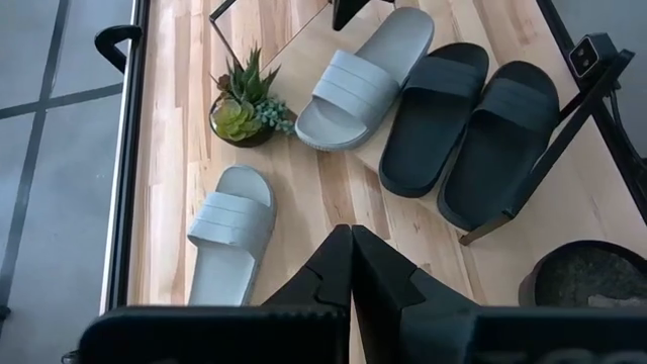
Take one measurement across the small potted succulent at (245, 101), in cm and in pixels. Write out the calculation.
Real span ≈ 12.4 cm
Edges: (234, 63), (258, 145)
Span in the image = √((258 − 234)² + (145 − 63)²) = 85 px
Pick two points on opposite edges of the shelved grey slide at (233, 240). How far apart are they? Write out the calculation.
Real span ≈ 10.4 cm
Edges: (191, 226), (264, 251)
Span in the image = √((264 − 191)² + (251 − 226)²) = 77 px
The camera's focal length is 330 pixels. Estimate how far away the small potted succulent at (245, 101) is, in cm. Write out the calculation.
Distance from the camera = focal length × real span / span in the image = 330 × 12.4 / 85 = 48.1 cm
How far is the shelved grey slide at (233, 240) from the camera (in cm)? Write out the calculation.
Distance from the camera = focal length × real span / span in the image = 330 × 10.4 / 77 = 44.6 cm
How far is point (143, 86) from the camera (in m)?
0.631
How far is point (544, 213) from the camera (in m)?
0.436
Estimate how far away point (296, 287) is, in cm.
6.4
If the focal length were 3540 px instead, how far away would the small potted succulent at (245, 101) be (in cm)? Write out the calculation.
Distance from the camera = focal length × real span / span in the image = 3540 × 12.4 / 85 = 516.4 cm
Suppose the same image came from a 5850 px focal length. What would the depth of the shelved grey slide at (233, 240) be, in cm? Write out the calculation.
Distance from the camera = focal length × real span / span in the image = 5850 × 10.4 / 77 = 790.1 cm
